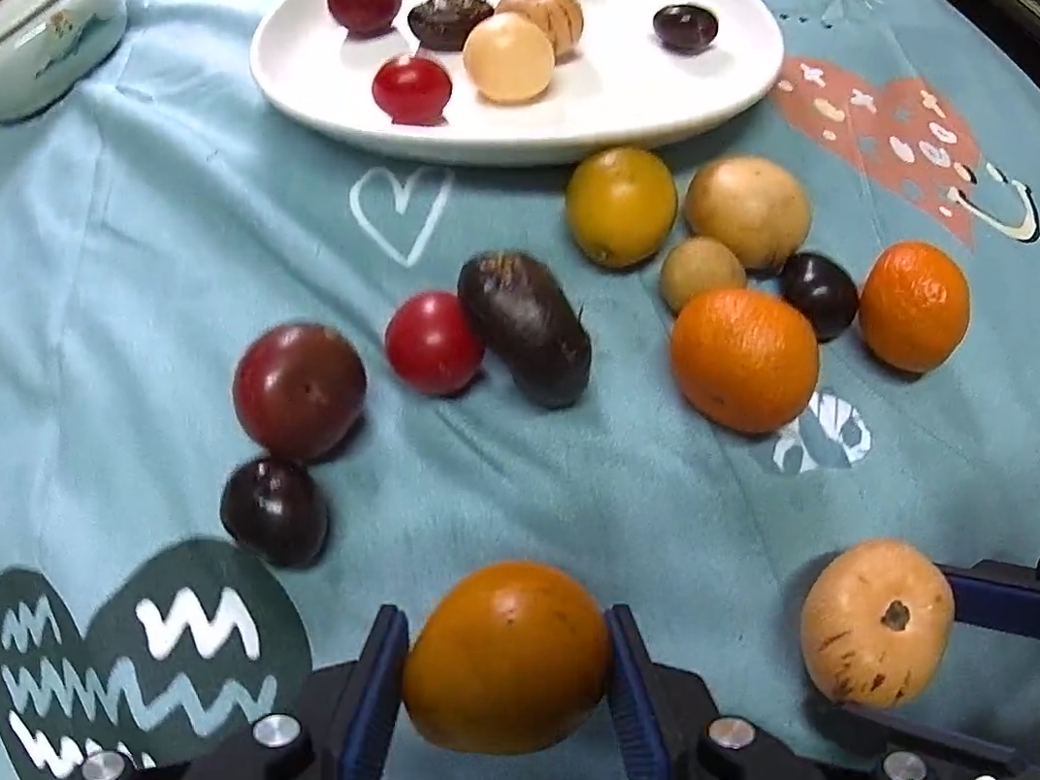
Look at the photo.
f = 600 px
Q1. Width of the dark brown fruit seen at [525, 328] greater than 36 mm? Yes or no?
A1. No

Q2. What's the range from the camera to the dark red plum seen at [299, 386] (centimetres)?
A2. 15

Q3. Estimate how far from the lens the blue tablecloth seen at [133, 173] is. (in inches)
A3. 9

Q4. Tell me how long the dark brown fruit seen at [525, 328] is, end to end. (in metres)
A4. 0.05

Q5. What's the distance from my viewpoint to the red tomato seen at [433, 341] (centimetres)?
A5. 16

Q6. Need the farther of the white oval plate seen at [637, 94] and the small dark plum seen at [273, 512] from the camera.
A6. white oval plate

